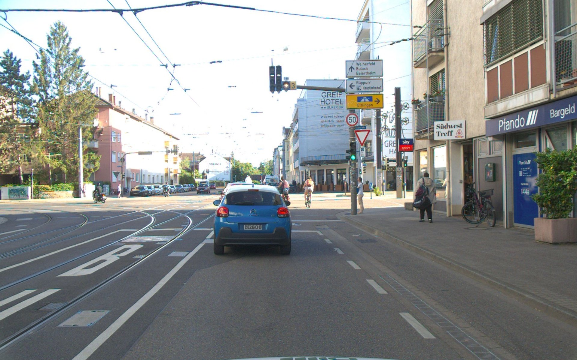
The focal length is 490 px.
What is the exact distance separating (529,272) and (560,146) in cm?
500

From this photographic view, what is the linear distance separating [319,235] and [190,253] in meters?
5.14

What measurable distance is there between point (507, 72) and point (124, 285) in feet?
33.7

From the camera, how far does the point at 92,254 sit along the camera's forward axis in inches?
421

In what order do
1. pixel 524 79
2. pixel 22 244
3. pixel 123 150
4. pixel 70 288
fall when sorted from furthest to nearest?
1. pixel 123 150
2. pixel 22 244
3. pixel 524 79
4. pixel 70 288

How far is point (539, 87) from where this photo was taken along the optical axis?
10.8 m

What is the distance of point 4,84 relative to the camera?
55907mm

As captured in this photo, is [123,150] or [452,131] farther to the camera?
[123,150]

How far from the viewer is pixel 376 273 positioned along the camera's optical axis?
8.40m

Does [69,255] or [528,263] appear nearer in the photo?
[528,263]

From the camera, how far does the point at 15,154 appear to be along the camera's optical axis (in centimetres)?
5552

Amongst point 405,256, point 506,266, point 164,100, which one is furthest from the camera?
point 164,100

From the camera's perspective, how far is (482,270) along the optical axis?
776cm

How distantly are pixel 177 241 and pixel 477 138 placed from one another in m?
9.83

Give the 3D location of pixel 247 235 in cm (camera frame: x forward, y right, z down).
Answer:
(991, -93, 115)

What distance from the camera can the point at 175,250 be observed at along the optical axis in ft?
36.8

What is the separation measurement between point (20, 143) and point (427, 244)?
192ft

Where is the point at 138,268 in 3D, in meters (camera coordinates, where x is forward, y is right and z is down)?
(8.79, -2.80, 1.57)

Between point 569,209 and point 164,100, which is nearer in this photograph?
point 569,209

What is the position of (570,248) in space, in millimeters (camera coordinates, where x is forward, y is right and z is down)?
(9262, 5299, 1298)

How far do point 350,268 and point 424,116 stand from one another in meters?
11.3

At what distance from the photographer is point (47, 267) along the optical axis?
908 centimetres

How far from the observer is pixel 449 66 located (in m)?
17.6
